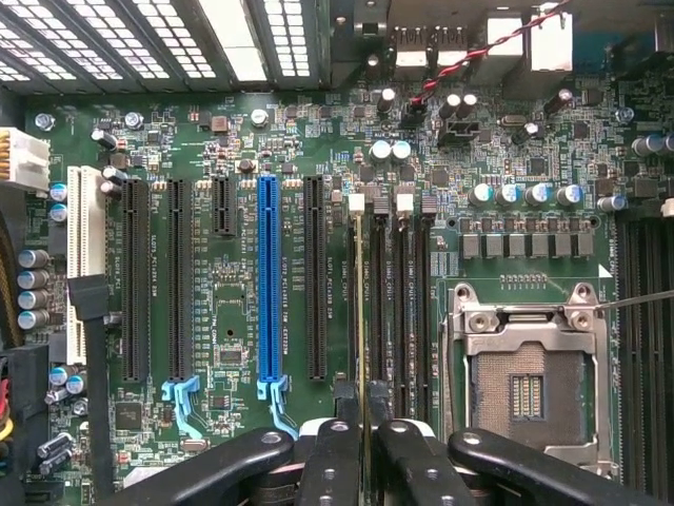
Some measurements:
[request] The point at (393, 100) to the point at (116, 113), how far? I need it in m.
[reply] About 0.129 meters.
[request] How far is it from the point at (124, 263) over to the point at (548, 89)? I need it in m.
[reply] About 0.204 meters.
[request] What's the distance to the point at (593, 17) from the camera position? I need it in m.
[reply] About 0.171 meters.
[request] distance from camera to the point at (116, 113)? I need it in m.
[reply] About 0.193 meters.
[request] For this image, determine the depth of the point at (124, 263). I need it in m.
[reply] About 0.184 meters.
[request] What's the camera's distance to the point at (548, 89)? I need it in m.
[reply] About 0.182 meters.
